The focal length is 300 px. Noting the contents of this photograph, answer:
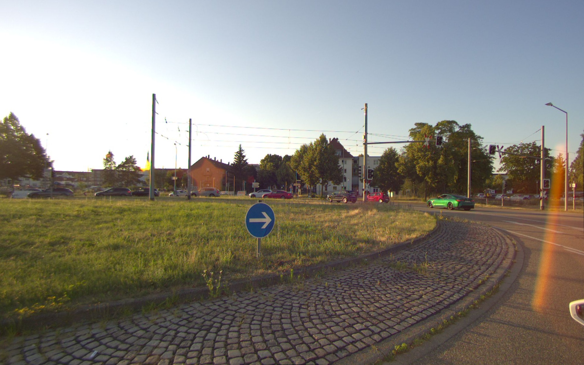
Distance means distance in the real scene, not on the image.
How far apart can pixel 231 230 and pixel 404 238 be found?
4.34m

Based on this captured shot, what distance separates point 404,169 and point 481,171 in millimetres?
19930

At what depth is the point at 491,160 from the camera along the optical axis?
58.1m

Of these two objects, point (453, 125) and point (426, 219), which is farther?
point (453, 125)

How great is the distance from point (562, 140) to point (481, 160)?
3025 centimetres

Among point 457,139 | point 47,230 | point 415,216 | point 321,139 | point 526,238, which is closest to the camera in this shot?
point 47,230

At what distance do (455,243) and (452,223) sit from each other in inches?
205

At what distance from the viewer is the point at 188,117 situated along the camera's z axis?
109ft

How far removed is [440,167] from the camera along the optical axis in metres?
44.2

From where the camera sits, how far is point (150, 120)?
24.3 m

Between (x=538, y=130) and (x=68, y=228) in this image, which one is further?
(x=538, y=130)

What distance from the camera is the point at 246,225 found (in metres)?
5.11

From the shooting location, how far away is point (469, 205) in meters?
25.4

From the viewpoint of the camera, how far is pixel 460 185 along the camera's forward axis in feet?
196

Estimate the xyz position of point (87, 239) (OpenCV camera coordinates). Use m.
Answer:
(-4.14, 1.05, 5.99)

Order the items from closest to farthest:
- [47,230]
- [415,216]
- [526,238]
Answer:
[47,230] < [526,238] < [415,216]

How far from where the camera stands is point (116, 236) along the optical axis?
20.7ft

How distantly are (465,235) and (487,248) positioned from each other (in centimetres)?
177

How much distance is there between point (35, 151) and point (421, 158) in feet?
228

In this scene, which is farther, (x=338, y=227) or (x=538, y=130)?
(x=538, y=130)

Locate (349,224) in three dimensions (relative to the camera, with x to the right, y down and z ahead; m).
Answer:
(1.82, 1.26, 9.95)

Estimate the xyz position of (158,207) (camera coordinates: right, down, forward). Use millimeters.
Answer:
(-5954, 973, 13092)

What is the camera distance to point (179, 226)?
784 centimetres
